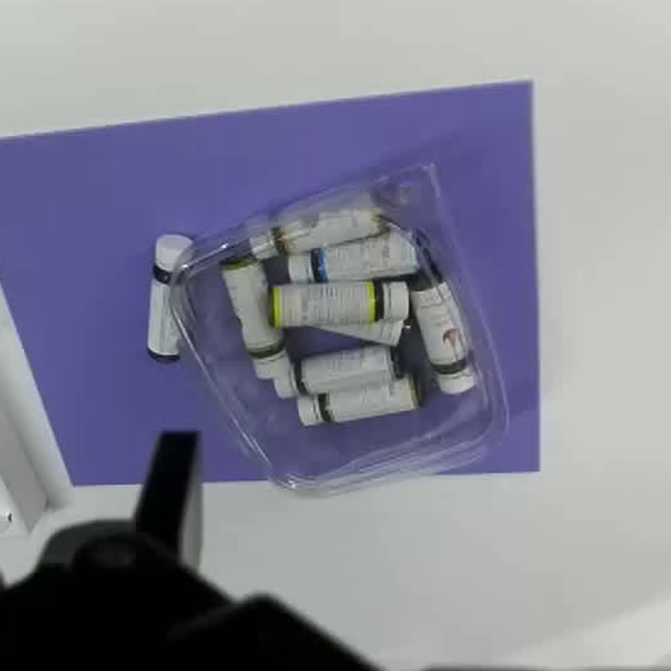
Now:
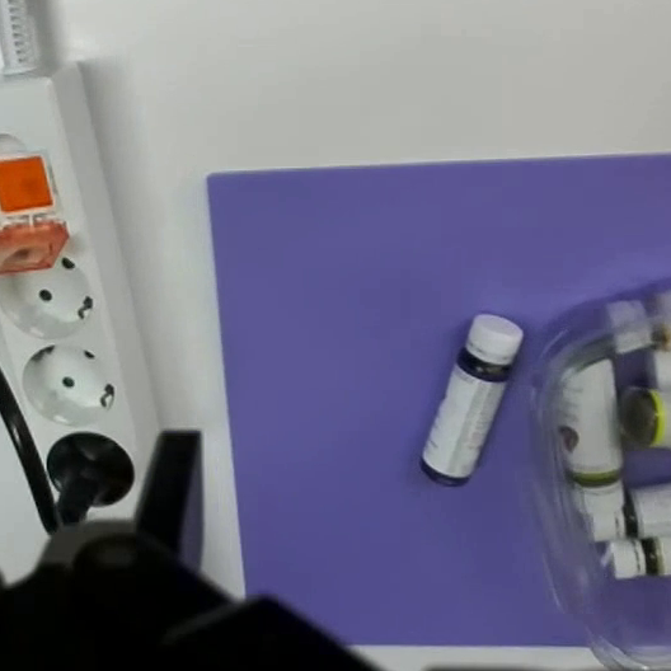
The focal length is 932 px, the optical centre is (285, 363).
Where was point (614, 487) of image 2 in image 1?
[277, 357]
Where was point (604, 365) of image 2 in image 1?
[252, 268]
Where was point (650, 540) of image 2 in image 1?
[322, 396]
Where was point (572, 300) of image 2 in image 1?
[225, 219]
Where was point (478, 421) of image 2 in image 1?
[171, 314]
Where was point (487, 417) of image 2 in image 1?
[176, 311]
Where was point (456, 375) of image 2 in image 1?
[153, 284]
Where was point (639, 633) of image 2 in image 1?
[335, 466]
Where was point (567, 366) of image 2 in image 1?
[223, 271]
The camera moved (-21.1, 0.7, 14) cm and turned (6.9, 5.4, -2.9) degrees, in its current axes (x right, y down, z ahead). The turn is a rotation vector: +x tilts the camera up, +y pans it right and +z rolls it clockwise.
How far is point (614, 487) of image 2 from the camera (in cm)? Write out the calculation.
In image 1: (277, 357)
Lens distortion: small
With the camera's turn undone = (277, 357) rotated by (-6.9, -5.4, 2.9) degrees = (186, 467)
Parallax in x = 186 - 614 = -428 px
Pixels from centre = 186 - 285 = -99 px
Depth = (focal length * move right - pixels from centre * move ahead) / parallax = (932 * (-21.1) - (-99) * 14) / (-428) = (-19665.2 - (-1386)) / (-428) = -18279.2 / (-428) = 42.7 cm
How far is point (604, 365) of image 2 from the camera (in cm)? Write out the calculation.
In image 1: (252, 268)
Lens distortion: small
With the camera's turn undone = (252, 268) rotated by (-6.9, -5.4, 2.9) degrees = (166, 377)
Parallax in x = 166 - 604 = -438 px
Pixels from centre = 166 - 285 = -119 px
Depth = (focal length * move right - pixels from centre * move ahead) / parallax = (932 * (-21.1) - (-119) * 14) / (-438) = (-19665.2 - (-1666)) / (-438) = -17999.2 / (-438) = 41.1 cm
